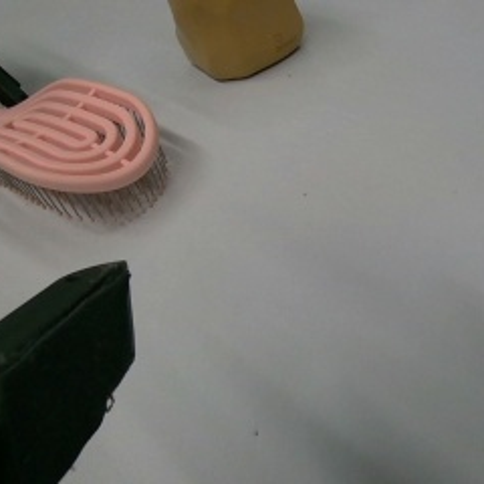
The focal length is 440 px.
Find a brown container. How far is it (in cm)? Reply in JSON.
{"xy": [234, 31], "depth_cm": 26.6}
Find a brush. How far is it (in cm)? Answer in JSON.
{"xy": [63, 136], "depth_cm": 22.5}
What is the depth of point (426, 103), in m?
0.25
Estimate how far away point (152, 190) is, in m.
0.23
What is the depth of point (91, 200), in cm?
23.5
